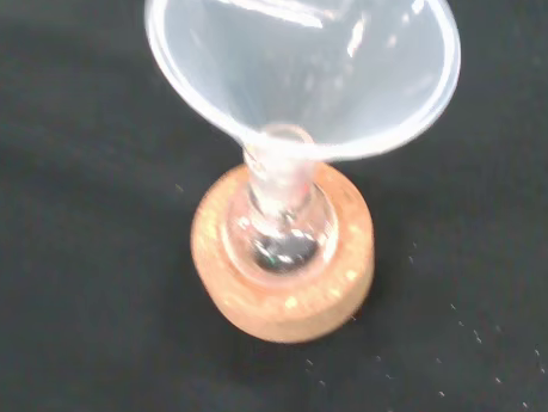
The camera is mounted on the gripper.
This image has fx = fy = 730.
Operator: What distance separates the spot at pixel (60, 44) from the spot at pixel (4, 178)? Answer in inches.
Robot: 3.5
Operator: From where this photo was taken, how far away is the spot at pixel (301, 379)? Answer in inches.
Robot: 12.2
Operator: From where this photo was taken, how far away is the spot at pixel (60, 44)? Answer in inches.
Robot: 16.3
Operator: I want to know how far the spot at pixel (493, 232) is from the camera. Answer in inches.
Robot: 13.0
Operator: What depth does the camera see the spot at pixel (396, 165) at? Answer in inches.
Robot: 13.9
Operator: How much further away from here is the spot at pixel (4, 178) than the spot at pixel (178, 410)? Answer in inches.
Robot: 2.5
Operator: Quick one: depth of the spot at pixel (305, 317)? Answer in inches.
Robot: 11.6
